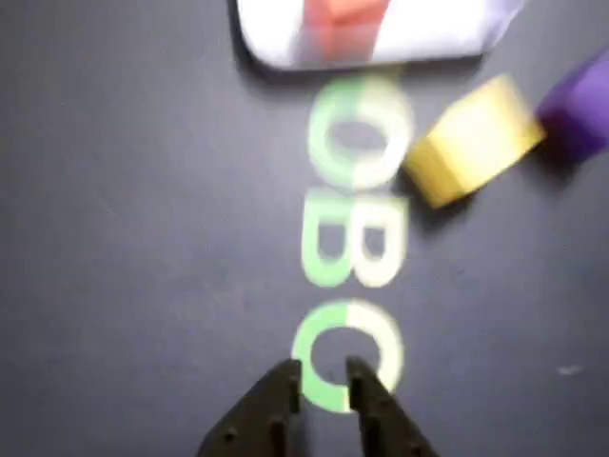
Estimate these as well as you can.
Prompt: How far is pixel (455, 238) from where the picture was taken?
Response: Its depth is about 146 millimeters.

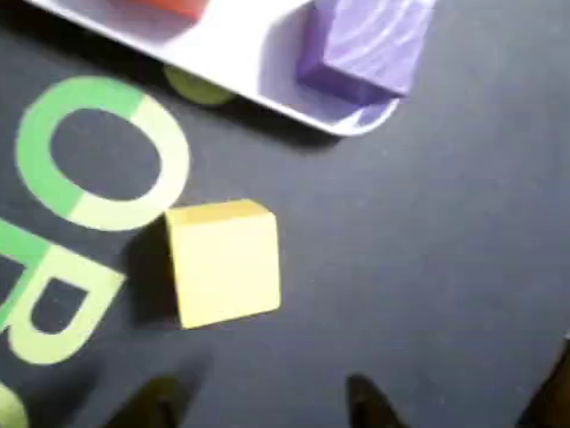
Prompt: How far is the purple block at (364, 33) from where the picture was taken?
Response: Its depth is about 102 millimeters.

